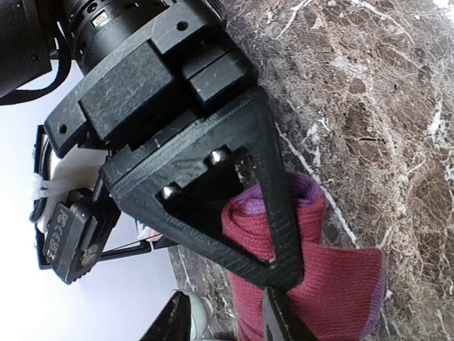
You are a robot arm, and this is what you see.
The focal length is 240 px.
To line up with the maroon fabric at pixel <338, 298>, the gripper must shift right.
